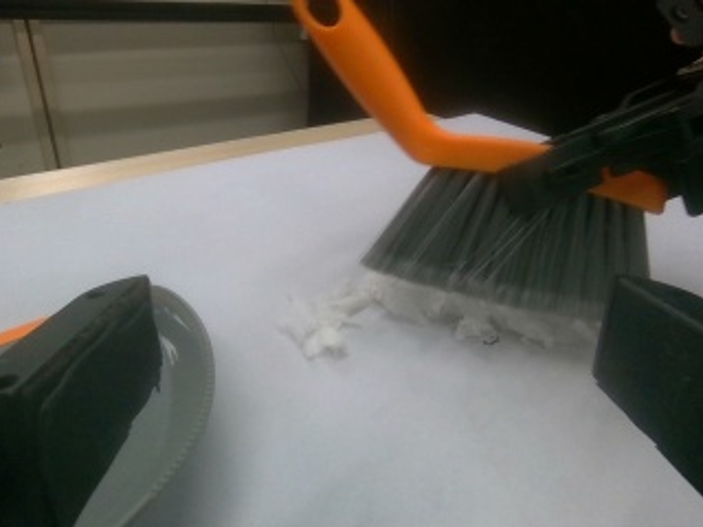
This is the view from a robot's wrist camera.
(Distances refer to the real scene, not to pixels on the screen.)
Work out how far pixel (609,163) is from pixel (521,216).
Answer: approximately 4.1 cm
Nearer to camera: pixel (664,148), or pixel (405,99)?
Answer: pixel (664,148)
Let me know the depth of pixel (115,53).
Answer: approximately 132.0 cm
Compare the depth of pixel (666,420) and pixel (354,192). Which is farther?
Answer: pixel (354,192)
